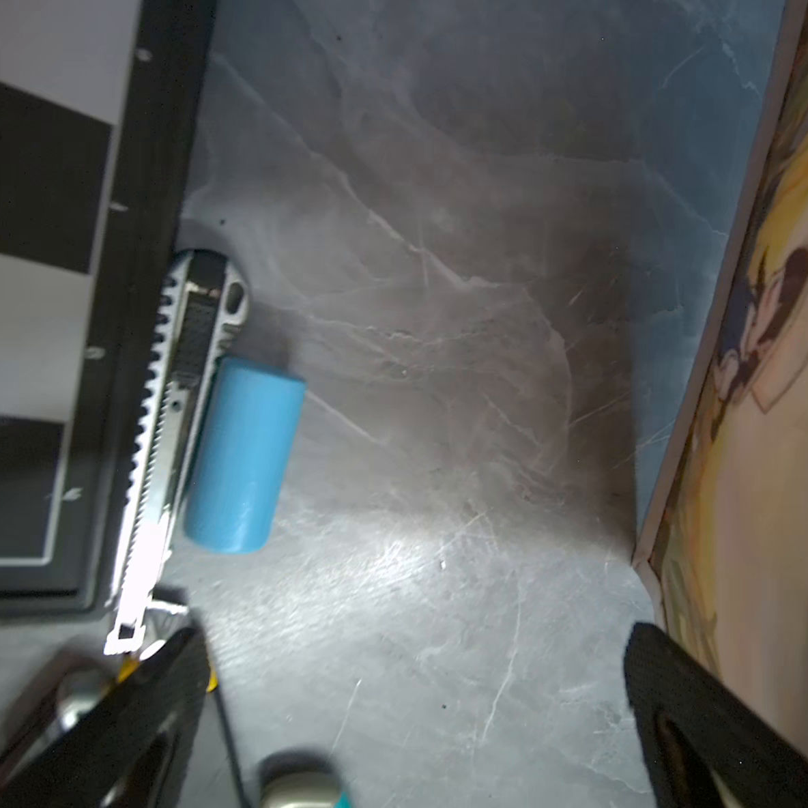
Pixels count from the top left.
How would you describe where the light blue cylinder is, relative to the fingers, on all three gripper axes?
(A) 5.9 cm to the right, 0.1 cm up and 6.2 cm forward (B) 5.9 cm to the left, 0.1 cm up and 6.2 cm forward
B
